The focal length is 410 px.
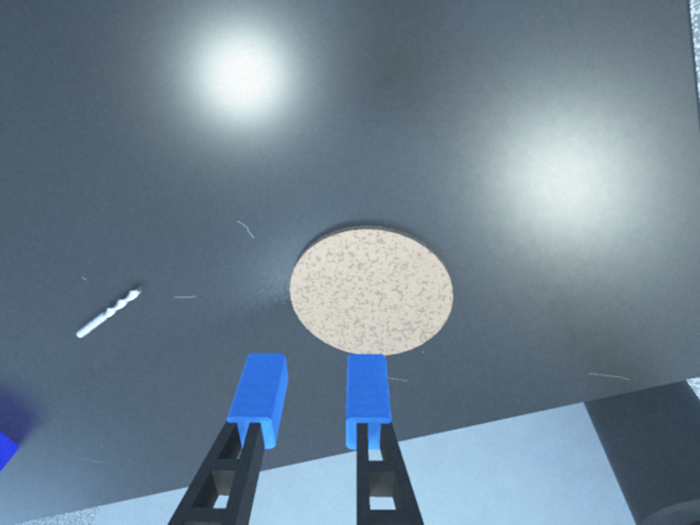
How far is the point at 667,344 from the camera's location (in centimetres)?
22.7

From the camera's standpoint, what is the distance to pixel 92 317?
26.2 centimetres

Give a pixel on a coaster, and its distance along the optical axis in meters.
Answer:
(371, 290), 0.221 meters

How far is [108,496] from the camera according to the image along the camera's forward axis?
41.5 centimetres

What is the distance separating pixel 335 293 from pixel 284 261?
0.03 metres

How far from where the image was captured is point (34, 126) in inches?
7.49

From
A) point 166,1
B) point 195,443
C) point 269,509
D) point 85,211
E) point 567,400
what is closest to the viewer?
point 166,1

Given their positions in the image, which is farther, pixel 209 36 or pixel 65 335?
pixel 65 335

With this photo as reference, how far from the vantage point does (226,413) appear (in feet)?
1.01

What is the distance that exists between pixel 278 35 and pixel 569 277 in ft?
0.58

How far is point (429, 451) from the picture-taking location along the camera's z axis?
0.56m

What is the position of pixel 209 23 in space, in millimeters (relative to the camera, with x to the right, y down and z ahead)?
(-55, -93, 158)

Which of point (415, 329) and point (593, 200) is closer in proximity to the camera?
point (593, 200)

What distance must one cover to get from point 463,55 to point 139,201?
0.17 metres

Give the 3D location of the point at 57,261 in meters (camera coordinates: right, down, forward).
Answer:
(-0.170, -0.001, 0.237)

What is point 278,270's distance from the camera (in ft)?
0.74

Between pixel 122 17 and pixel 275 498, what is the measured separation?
2.151ft

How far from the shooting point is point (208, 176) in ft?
0.64
